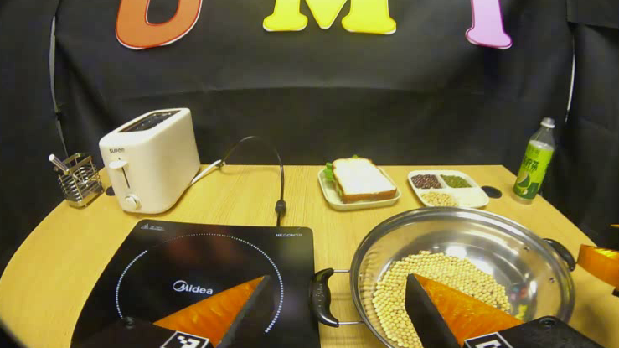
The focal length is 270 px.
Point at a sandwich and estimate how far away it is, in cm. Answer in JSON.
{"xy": [363, 184], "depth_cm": 49.2}
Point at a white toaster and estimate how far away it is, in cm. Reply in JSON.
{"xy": [151, 148], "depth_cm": 34.5}
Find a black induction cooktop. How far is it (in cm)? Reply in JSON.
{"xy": [177, 262], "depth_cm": 25.1}
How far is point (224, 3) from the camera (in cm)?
50.6
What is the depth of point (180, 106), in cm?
58.4
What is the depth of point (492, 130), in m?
0.76
